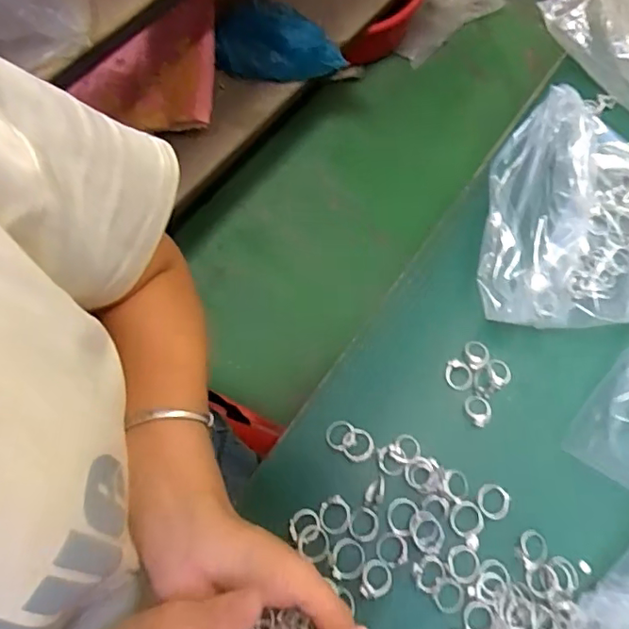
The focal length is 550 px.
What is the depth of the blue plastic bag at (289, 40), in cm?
117.0
